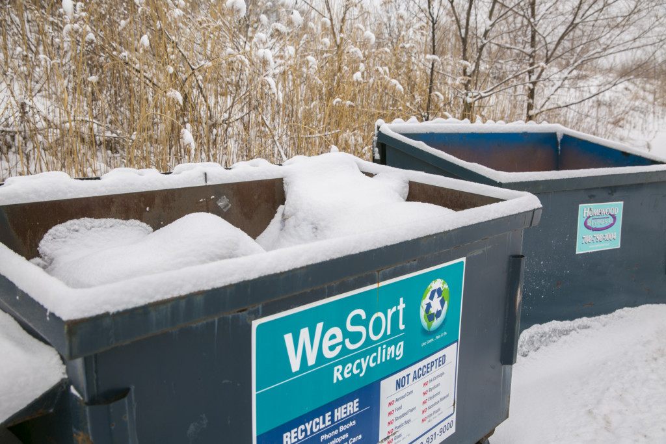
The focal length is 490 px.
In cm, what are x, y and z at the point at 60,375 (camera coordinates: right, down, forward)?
(-45, 25, 81)

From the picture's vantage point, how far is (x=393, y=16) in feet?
20.8

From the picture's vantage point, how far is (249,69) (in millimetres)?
3777

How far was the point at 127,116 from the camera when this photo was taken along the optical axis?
4.00 m

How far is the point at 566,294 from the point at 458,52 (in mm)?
5260

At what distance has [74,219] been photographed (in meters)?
1.56

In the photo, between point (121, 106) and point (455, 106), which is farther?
point (455, 106)

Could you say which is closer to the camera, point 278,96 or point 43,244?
point 43,244

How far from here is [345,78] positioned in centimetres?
428

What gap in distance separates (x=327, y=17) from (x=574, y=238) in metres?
3.23

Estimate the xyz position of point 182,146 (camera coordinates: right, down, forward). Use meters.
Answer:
(-1.10, -0.55, 3.60)

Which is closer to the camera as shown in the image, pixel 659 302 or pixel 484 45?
pixel 659 302

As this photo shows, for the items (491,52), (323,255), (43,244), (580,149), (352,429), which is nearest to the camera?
(323,255)

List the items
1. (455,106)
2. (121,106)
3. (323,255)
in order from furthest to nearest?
(455,106) > (121,106) > (323,255)

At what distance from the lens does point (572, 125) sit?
29.0 ft

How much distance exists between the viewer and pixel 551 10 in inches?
266

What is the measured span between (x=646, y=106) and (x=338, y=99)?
1196cm

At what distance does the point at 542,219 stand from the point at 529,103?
5112mm

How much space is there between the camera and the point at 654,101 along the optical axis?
1226 cm

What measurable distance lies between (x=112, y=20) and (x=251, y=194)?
2889mm

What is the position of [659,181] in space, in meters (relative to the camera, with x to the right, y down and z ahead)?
(1.71, -0.21, 2.57)

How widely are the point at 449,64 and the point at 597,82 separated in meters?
11.0

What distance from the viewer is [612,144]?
3180mm
